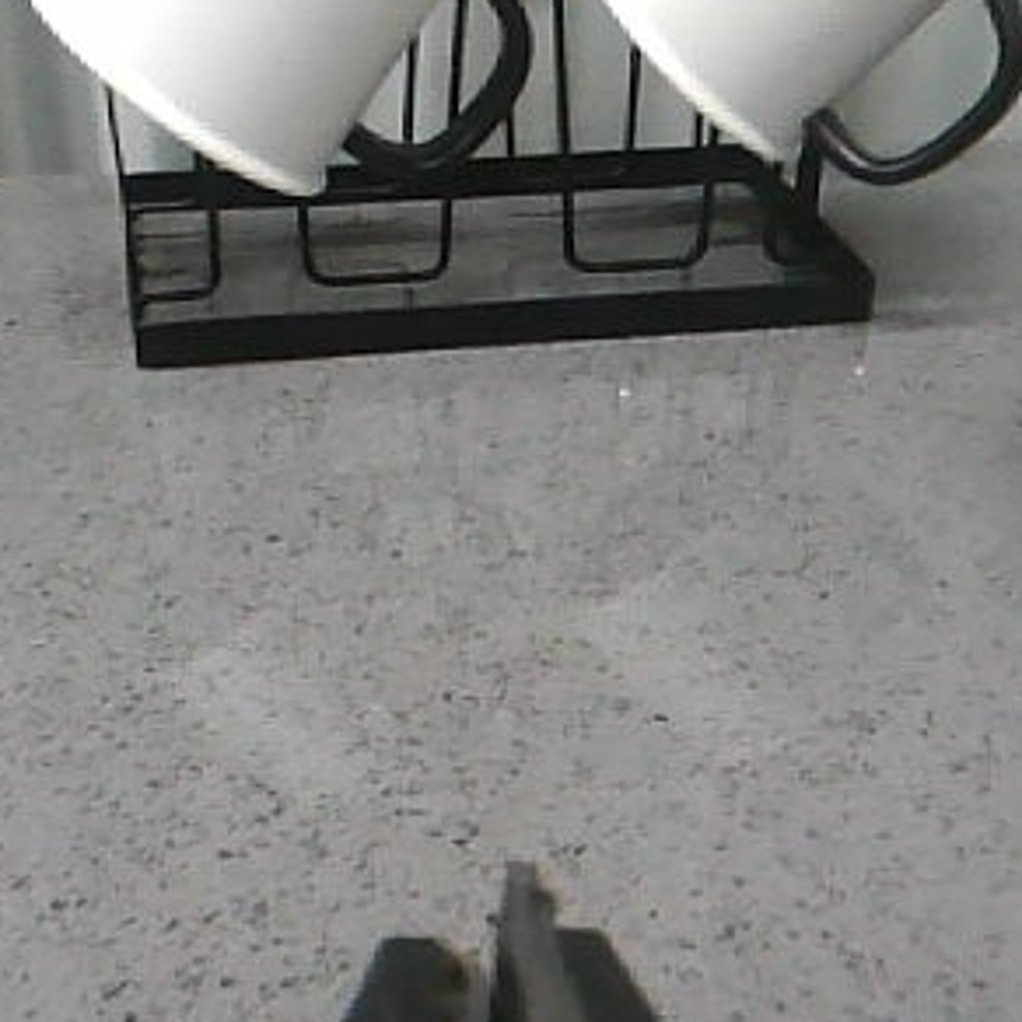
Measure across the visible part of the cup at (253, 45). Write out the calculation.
Physical size ≈ 12.8 cm
Opposite edges: (64, 45), (530, 45)
Apparent size = 530 - 64 = 466 px
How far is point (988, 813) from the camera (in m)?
0.335
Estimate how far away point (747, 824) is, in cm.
33.2
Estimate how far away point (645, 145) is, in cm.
62.9
